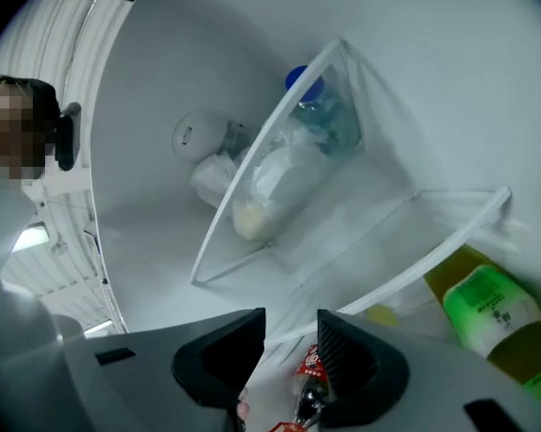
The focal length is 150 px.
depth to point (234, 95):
27.5 cm
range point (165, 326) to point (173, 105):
37.1 cm
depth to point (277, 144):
20.8 cm
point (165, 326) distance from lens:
20.2 cm
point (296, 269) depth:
45.7 cm
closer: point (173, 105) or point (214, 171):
Point (173, 105)
